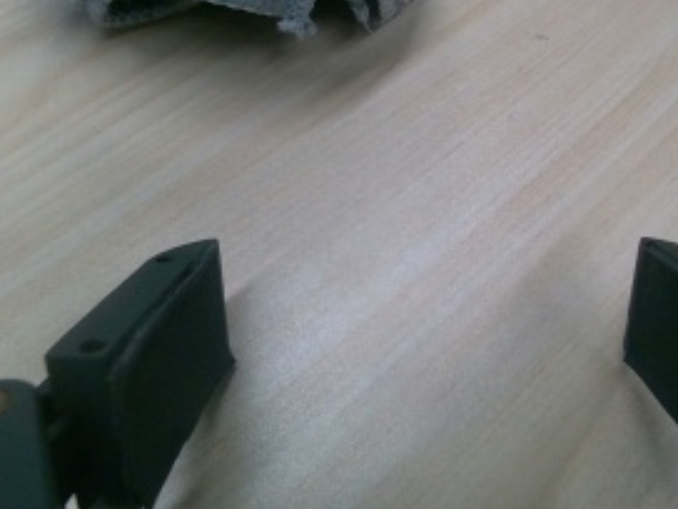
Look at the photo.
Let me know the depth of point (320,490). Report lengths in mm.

98

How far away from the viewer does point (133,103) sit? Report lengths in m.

0.134

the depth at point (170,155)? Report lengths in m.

0.128

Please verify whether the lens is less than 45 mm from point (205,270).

No.

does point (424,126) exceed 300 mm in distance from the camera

No.

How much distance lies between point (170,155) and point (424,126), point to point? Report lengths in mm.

61

